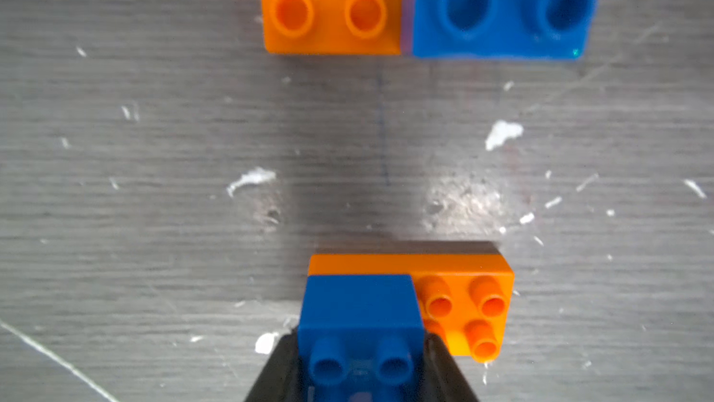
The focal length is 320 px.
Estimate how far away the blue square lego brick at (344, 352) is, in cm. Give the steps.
True size ~ 2.9 cm
Opposite edges: (299, 353), (421, 352)
Size in the image = sqrt((421 - 299)**2 + (353 - 352)**2) = 122 px
Depth = focal length * true size / size in the image = 320 * 2.9 / 122 = 7.6 cm
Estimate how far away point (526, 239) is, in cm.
10.2
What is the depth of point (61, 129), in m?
0.088
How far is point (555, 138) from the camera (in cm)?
9.1
